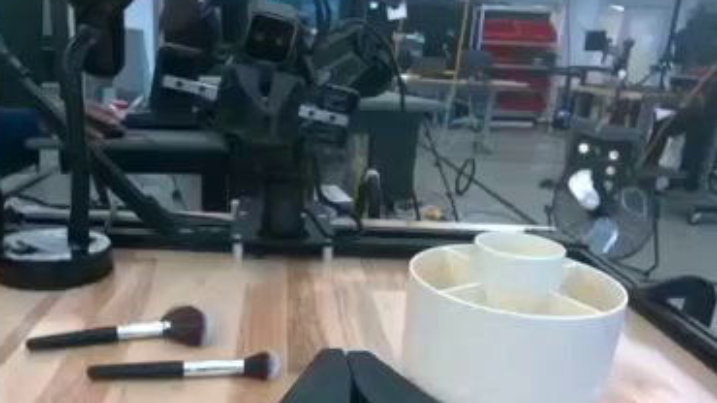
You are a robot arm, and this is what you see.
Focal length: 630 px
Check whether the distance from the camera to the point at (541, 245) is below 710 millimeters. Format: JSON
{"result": true}
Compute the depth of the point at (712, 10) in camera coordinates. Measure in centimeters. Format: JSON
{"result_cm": 452.7}
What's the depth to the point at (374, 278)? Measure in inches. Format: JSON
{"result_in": 27.3}
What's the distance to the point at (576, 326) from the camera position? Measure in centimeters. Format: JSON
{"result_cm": 40.7}
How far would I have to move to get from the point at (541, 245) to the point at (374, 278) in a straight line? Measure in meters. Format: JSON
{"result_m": 0.256}
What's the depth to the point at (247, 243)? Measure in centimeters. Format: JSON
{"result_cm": 72.5}
